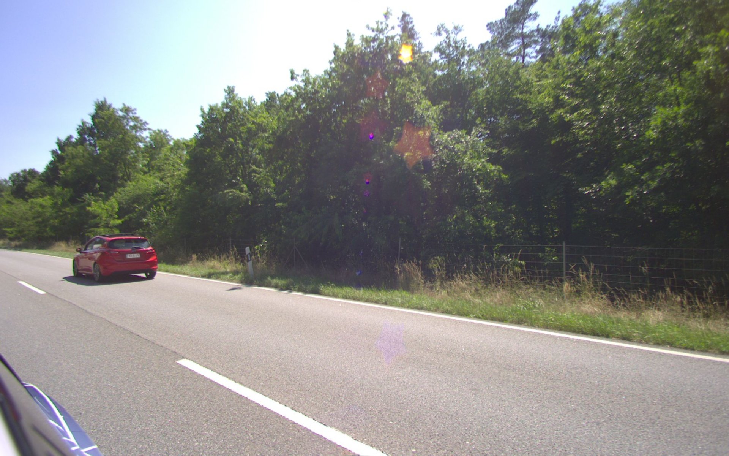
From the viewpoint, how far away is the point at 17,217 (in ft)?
190

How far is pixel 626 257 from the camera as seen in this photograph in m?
12.3

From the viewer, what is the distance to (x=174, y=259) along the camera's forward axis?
11.0 meters

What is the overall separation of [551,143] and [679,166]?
539 cm

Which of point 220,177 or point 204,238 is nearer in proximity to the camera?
point 204,238

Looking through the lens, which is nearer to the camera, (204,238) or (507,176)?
(507,176)

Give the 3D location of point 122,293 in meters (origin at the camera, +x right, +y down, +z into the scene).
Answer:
(-6.08, 1.67, 9.74)

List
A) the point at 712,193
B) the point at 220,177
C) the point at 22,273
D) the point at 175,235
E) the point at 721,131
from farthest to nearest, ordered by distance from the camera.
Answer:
the point at 220,177 > the point at 175,235 > the point at 22,273 > the point at 712,193 > the point at 721,131

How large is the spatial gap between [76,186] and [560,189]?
62.7 meters

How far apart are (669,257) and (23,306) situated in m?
15.6

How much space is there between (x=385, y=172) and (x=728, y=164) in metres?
9.90

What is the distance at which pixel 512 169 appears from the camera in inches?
592

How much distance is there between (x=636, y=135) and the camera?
11541mm

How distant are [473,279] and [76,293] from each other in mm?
10342

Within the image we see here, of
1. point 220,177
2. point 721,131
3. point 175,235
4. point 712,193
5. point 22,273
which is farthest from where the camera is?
point 220,177

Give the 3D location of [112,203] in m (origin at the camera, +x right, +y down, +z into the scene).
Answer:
(-29.49, -2.66, 45.33)

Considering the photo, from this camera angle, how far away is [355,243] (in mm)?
13262

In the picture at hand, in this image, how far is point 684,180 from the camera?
32.2ft

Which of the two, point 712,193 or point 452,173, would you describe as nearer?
point 712,193

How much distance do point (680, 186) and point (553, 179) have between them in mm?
5489

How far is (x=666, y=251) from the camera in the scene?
37.7 feet

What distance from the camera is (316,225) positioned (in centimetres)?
1414

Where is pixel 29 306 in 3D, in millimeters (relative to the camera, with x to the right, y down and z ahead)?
(-6979, 1643, 8033)
